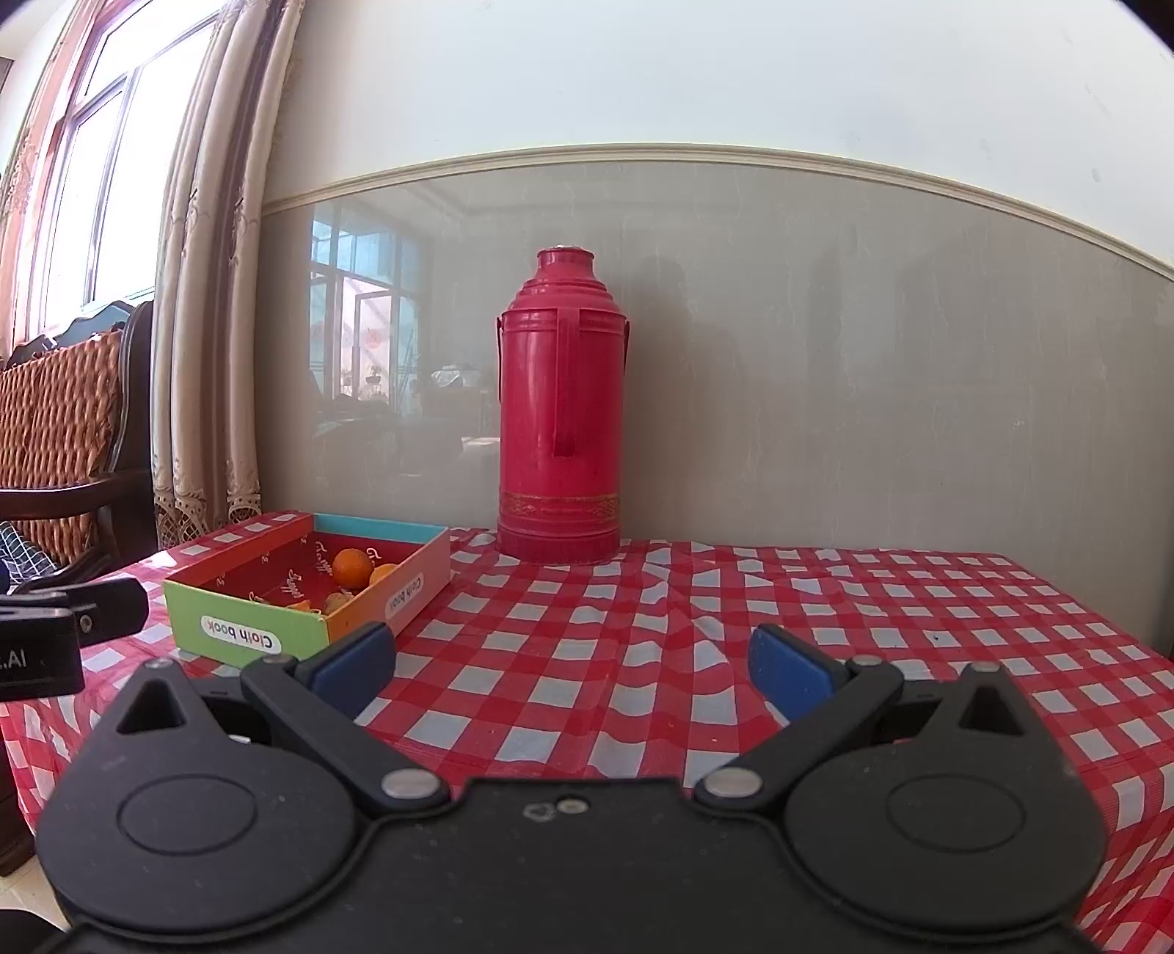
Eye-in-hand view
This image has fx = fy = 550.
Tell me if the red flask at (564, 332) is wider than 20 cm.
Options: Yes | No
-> No
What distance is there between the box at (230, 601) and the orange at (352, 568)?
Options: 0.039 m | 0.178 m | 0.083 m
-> 0.178 m
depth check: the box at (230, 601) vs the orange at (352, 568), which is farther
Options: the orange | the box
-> the orange
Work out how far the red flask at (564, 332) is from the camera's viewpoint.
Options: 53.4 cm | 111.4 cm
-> 53.4 cm
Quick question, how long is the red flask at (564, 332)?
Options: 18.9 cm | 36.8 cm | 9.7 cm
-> 36.8 cm
